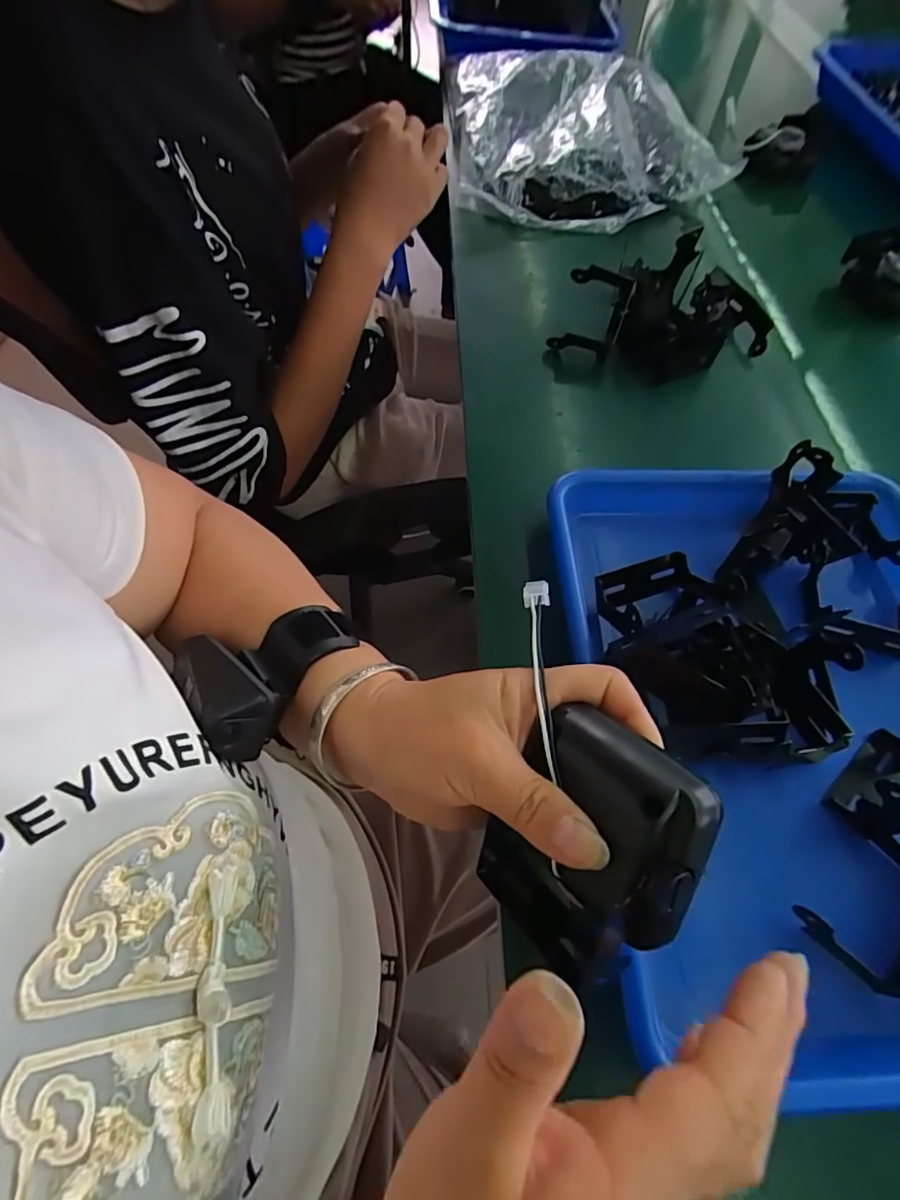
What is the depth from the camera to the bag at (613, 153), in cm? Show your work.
Opposite edges: (453, 149), (743, 162)
True size across the line of sight: about 33.4 cm
Size in the image = sqrt((743 - 453)^2 + (162 - 149)^2) = 290 px
Focal length: about 550 px
Depth = focal length * true size / size in the image = 550 * 33.4 / 290 = 63.3 cm
